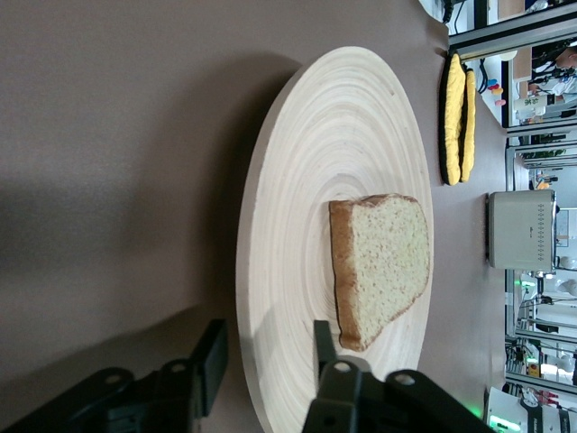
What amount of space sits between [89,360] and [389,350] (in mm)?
272

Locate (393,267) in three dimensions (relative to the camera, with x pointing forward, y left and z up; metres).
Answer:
(0.315, -0.092, -0.042)

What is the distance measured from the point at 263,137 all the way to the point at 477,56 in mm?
633

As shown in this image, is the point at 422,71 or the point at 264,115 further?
the point at 422,71

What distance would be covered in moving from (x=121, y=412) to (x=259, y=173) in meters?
0.10

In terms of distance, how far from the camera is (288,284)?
8.62 inches

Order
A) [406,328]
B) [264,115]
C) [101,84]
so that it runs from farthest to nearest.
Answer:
[406,328]
[264,115]
[101,84]

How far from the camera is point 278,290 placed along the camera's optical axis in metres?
0.20

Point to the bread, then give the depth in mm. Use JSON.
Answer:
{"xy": [383, 266], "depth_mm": 303}

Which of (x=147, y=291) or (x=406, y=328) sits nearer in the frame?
(x=147, y=291)

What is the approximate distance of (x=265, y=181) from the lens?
16.5 centimetres

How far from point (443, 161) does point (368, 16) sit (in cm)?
32.6

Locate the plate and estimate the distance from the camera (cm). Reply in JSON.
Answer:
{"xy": [325, 134], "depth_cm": 24.7}

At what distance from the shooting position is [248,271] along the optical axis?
0.15 meters

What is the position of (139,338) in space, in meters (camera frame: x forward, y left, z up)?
(0.156, 0.068, -0.053)

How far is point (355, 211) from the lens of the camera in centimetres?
27.0

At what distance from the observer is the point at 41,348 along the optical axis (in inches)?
4.91

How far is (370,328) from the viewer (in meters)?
0.28

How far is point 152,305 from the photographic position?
6.36 inches
